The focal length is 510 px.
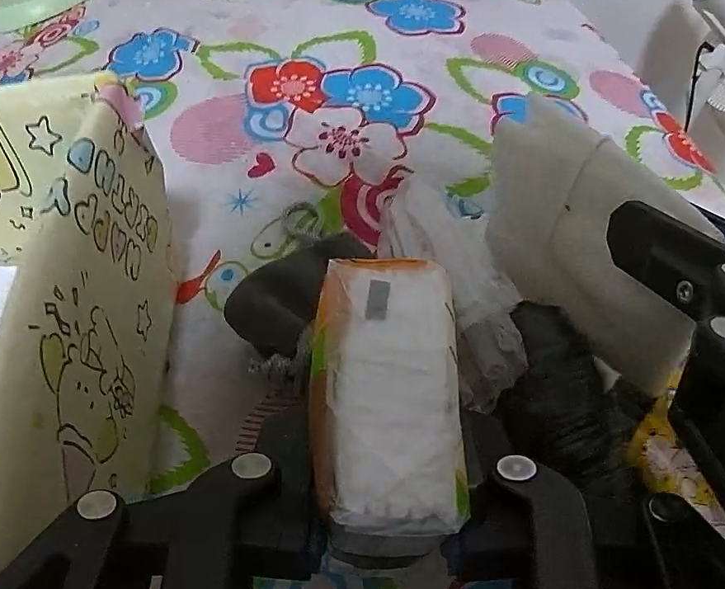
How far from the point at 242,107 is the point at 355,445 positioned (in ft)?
0.840

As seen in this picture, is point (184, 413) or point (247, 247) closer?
point (184, 413)

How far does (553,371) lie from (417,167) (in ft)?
0.488

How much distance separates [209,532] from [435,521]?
0.033m

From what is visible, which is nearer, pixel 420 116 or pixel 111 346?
pixel 111 346

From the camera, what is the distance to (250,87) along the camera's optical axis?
29.6 cm

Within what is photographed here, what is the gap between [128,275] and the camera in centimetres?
14.6

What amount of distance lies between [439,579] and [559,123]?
0.497 feet

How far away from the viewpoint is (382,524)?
0.233ft

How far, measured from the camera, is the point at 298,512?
0.247ft

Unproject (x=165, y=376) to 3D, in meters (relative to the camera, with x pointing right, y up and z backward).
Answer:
(-0.077, -0.033, -0.187)

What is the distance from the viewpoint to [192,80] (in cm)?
30.1

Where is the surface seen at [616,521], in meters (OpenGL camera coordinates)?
(0.041, -0.038, -0.070)

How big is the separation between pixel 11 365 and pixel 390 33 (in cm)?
35.1

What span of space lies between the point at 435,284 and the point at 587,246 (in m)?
0.065

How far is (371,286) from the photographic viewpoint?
0.098m

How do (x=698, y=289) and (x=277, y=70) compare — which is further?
(x=277, y=70)

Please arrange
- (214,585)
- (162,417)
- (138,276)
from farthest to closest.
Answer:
(162,417) > (138,276) > (214,585)

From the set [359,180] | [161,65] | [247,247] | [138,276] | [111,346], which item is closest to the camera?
[111,346]

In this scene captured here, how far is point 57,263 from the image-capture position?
0.333 feet

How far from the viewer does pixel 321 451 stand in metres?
0.080

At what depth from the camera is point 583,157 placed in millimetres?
135

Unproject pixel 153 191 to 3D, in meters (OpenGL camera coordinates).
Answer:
(-0.074, 0.035, -0.165)
